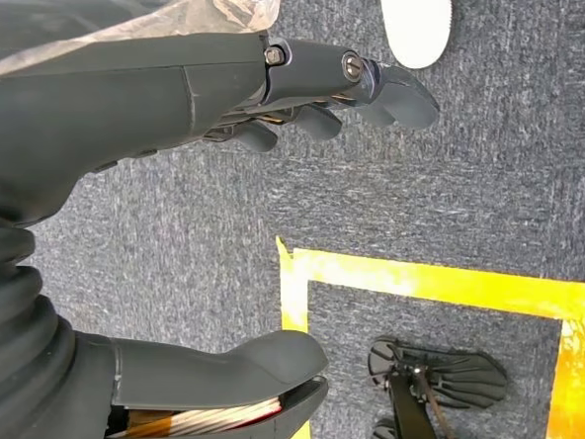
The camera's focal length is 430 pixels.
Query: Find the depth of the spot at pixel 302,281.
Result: 843 millimetres.
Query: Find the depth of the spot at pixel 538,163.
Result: 589 millimetres.
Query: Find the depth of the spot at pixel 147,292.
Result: 1102 millimetres.
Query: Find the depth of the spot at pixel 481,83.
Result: 611 millimetres.
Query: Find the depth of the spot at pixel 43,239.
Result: 1308 millimetres.
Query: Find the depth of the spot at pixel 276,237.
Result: 859 millimetres.
